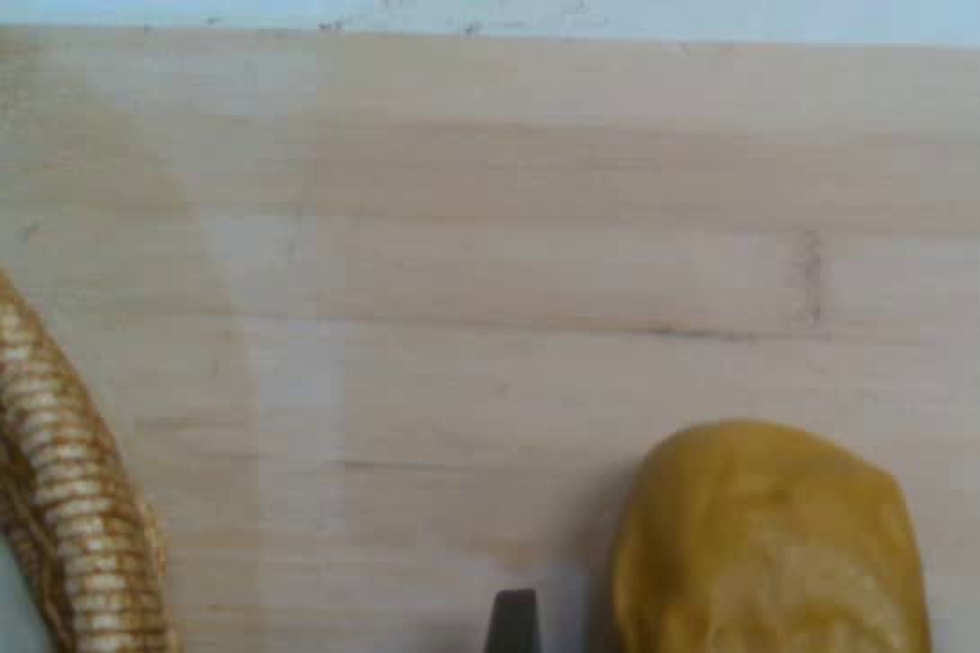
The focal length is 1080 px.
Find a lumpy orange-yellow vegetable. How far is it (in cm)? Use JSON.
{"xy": [768, 603], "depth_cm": 17.6}
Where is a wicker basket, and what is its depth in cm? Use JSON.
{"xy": [78, 526], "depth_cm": 16.0}
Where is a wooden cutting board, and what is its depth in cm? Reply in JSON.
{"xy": [385, 295], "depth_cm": 24.0}
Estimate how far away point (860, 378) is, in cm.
23.5
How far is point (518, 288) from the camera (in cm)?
24.0
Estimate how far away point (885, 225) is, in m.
0.242
